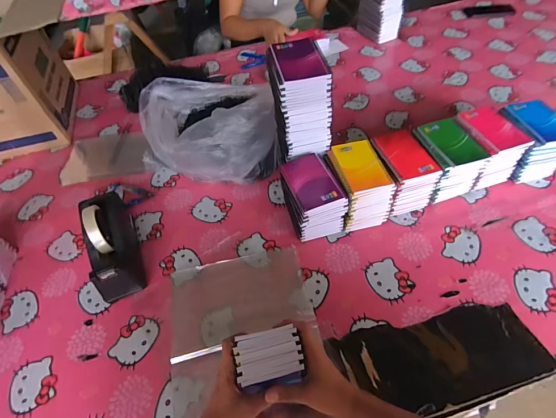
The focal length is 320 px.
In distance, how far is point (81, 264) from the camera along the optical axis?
68.9 centimetres

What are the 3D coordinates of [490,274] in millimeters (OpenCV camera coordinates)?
(396, 122, 605)

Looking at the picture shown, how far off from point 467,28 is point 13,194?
5.179ft

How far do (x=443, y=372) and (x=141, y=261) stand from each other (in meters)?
0.58

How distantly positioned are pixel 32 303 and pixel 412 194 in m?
0.79

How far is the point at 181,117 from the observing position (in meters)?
0.91

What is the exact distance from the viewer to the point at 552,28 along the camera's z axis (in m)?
1.18

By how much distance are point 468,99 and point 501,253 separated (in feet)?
1.68

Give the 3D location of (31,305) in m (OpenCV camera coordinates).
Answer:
(-0.484, 0.190, 0.637)

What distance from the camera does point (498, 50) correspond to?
1.11 meters

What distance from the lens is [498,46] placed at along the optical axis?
3.663ft

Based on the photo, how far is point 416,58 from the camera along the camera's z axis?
1.12 m

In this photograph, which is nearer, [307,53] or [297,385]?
[297,385]

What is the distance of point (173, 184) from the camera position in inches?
32.10

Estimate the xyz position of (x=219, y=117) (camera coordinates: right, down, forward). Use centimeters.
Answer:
(-12.2, -19.3, 68.3)

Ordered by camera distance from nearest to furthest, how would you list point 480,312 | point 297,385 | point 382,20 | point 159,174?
point 297,385 → point 480,312 → point 159,174 → point 382,20

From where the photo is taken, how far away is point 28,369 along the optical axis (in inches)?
22.18

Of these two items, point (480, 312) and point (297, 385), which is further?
point (480, 312)

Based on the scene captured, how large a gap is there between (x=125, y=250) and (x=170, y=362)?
0.23 meters

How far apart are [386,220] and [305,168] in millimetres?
208

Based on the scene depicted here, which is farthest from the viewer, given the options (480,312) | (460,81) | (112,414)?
(460,81)

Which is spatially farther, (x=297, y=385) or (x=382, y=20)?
(x=382, y=20)

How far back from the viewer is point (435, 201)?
704mm
